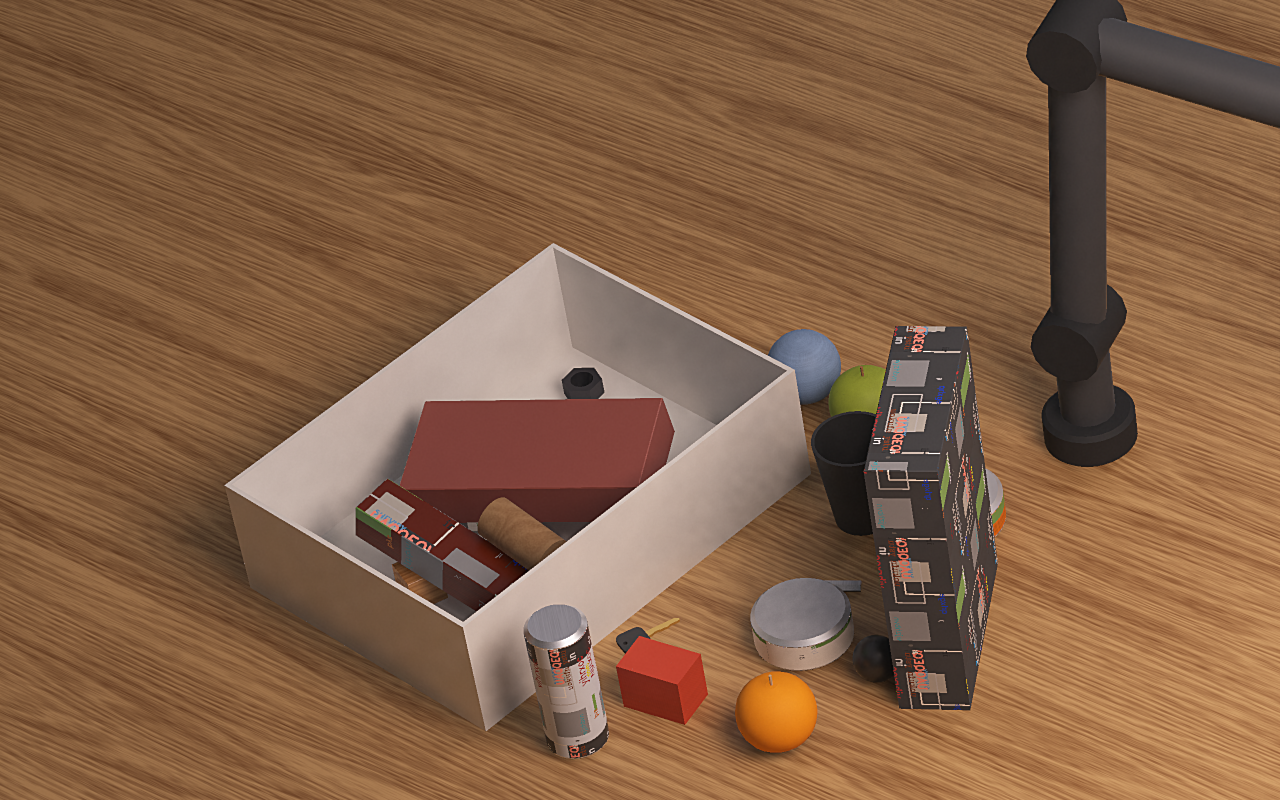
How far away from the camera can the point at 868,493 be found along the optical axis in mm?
4287

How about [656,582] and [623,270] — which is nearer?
[656,582]

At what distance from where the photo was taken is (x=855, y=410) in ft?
15.309

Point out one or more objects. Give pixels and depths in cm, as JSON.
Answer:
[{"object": "nut", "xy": [583, 384], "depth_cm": 481.0}, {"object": "can", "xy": [566, 681], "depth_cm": 438.8}]

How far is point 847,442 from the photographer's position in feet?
15.135

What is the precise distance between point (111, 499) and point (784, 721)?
739 millimetres

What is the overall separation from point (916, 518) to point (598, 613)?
14.37 inches

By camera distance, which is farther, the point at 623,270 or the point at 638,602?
the point at 623,270

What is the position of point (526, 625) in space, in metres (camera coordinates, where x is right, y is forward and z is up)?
(-0.093, 4.386, -0.185)

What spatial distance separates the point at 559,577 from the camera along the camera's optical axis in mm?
4481

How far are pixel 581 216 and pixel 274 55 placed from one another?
436mm

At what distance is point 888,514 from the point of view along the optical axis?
4.298 m

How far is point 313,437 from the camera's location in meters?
4.647

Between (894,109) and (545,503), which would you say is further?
(894,109)

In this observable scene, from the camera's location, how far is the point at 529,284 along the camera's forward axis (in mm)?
4777

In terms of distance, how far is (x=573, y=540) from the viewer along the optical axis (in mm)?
4477

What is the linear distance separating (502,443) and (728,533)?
0.211 meters

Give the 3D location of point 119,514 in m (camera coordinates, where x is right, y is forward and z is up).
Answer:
(-0.464, 4.771, -0.102)
